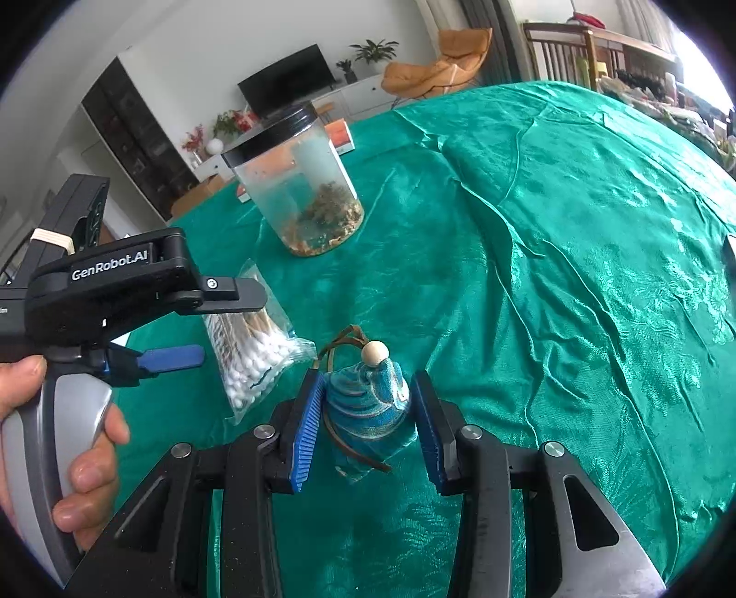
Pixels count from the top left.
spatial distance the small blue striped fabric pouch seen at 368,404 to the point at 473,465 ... 4 cm
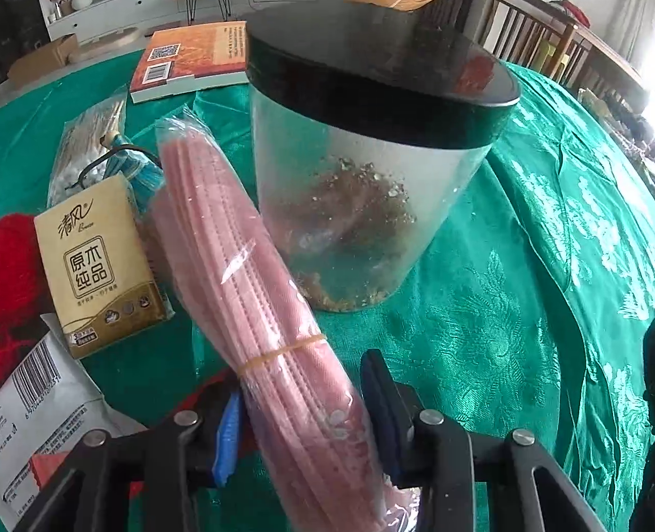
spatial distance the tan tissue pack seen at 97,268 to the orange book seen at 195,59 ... 24 cm
